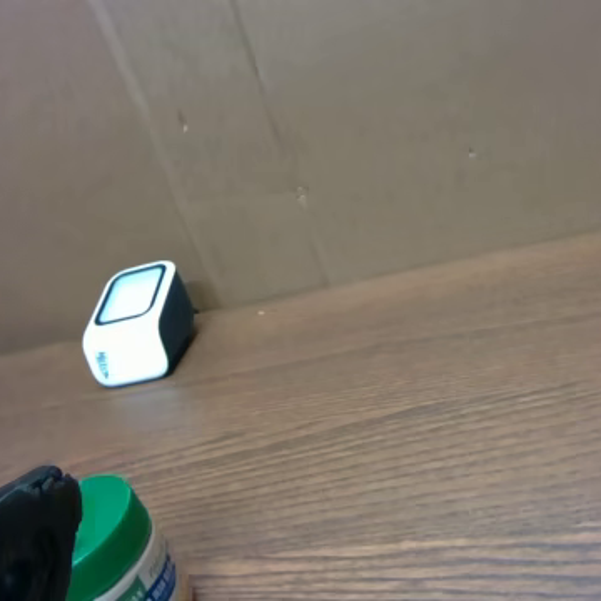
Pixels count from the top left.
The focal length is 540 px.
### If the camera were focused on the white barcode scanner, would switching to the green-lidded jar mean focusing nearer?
yes

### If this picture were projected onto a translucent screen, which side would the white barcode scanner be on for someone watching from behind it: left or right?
right

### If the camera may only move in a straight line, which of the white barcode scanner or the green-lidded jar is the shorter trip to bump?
the green-lidded jar

